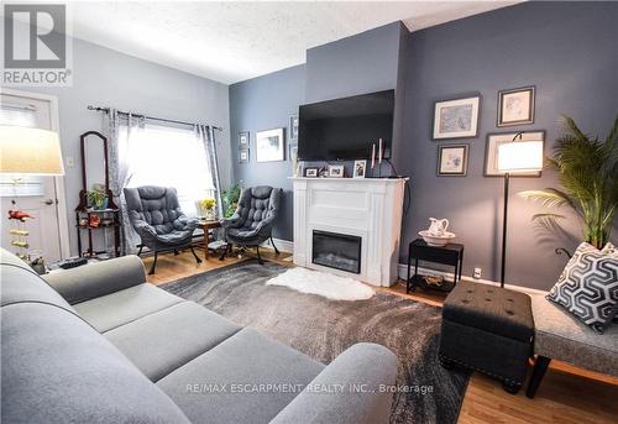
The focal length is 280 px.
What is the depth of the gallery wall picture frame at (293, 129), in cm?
425.4
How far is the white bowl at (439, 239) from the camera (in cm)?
278.3
